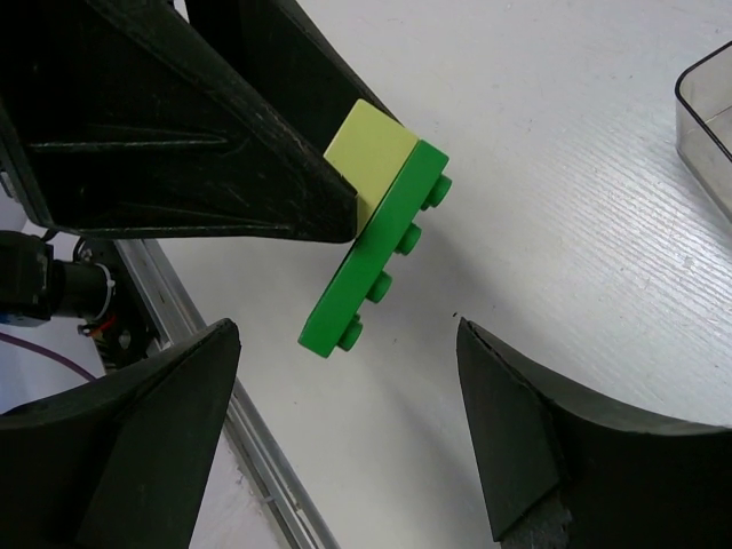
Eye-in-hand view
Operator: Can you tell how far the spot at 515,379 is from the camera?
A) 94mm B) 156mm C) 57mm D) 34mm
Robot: A)
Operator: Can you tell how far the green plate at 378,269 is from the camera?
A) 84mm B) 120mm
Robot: B)
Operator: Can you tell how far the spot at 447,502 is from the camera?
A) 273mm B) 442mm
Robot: A)
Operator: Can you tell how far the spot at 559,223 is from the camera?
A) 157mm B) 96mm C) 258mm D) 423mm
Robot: C)
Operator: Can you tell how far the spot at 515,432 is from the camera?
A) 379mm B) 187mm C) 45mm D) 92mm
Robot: D)
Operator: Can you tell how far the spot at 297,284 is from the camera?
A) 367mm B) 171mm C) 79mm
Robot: A)
